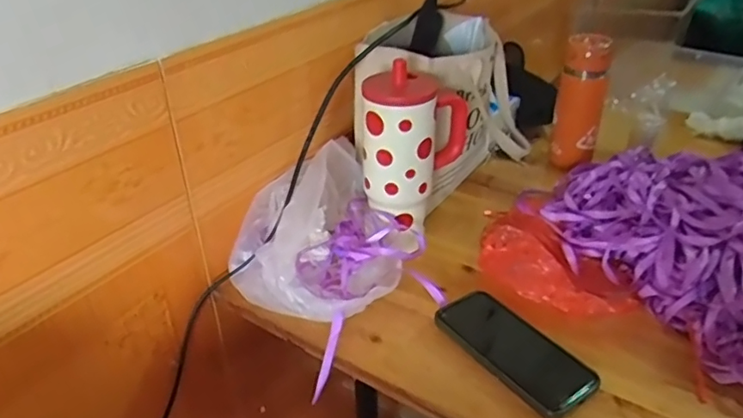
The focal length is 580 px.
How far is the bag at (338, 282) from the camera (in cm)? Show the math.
Edges: (344, 138), (312, 402)
True size ≈ 31.6 cm
Size in the image = √((344 - 312)² + (402 - 138)²) = 266 px
Distance from the camera = focal length · true size / size in the image = 580 · 31.6 / 266 = 68.9 cm
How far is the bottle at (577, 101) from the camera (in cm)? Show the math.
Edges: (593, 33), (568, 168)
True size ≈ 21.1 cm
Size in the image = √((593 - 568)² + (168 - 33)²) = 137 px
Distance from the camera = focal length · true size / size in the image = 580 · 21.1 / 137 = 89.3 cm
